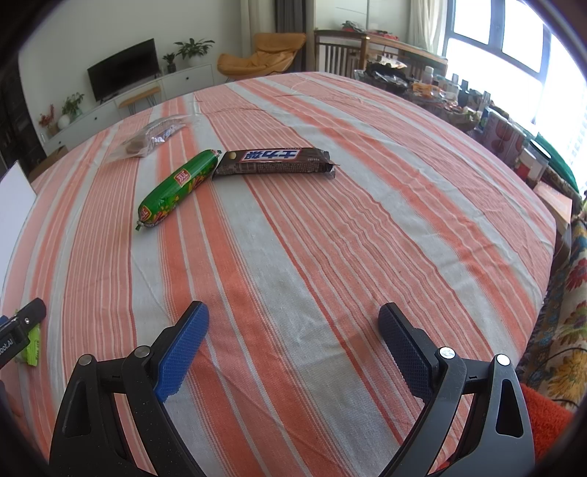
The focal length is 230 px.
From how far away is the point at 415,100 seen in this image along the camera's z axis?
19.15 inches

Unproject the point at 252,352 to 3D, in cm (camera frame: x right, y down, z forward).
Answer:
(-1.9, 5.5, 10.4)

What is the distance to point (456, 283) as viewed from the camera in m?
0.123

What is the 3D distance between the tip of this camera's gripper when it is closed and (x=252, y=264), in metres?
0.034

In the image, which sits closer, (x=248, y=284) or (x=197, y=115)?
(x=248, y=284)

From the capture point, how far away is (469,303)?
112 millimetres

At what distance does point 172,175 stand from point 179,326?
0.427ft

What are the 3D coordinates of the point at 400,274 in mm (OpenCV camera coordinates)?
(69, 20, 130)

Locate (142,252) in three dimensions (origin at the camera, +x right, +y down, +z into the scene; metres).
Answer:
(-0.110, 0.008, 0.143)

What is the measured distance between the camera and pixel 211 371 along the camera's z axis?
0.097 metres

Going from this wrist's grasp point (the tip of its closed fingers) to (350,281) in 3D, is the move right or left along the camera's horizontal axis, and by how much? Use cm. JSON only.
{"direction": "right", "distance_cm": 3.4}

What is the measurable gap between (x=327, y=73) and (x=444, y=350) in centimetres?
70.6

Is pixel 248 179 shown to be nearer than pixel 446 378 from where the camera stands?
No

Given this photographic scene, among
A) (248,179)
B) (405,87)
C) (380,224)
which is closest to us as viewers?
(380,224)

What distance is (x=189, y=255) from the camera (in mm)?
141

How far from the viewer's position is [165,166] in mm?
215

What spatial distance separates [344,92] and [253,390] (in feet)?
1.618

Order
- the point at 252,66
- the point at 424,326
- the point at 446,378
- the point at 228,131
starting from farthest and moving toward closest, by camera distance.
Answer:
the point at 252,66
the point at 228,131
the point at 424,326
the point at 446,378

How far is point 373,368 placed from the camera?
97 mm

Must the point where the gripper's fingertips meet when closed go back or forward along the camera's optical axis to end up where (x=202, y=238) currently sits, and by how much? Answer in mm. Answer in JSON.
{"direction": "forward", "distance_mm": 21}

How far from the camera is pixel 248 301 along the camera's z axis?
121 mm

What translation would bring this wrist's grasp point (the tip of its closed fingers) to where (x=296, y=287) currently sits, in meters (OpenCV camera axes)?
(0.002, -0.011, -0.003)

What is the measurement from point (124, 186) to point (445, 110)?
70.3cm

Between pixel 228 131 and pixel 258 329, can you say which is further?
pixel 228 131

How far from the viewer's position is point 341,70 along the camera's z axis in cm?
159.5

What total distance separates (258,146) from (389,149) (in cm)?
14.7

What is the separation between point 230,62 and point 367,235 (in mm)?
2180
